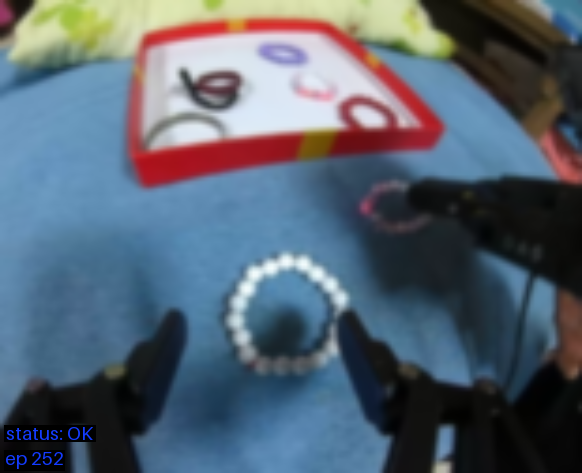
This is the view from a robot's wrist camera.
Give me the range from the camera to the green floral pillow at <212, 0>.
about 284 mm
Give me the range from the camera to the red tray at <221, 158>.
about 180 mm
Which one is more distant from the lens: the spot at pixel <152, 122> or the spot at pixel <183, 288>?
the spot at pixel <152, 122>
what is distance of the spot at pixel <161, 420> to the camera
about 108 mm
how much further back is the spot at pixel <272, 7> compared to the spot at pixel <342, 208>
about 126 mm
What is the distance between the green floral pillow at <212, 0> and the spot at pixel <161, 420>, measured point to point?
about 458 mm
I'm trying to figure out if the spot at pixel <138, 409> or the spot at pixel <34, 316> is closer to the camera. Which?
the spot at pixel <138, 409>
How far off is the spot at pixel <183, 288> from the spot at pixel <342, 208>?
about 114 mm
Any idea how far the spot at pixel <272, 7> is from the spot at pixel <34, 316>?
about 453 mm
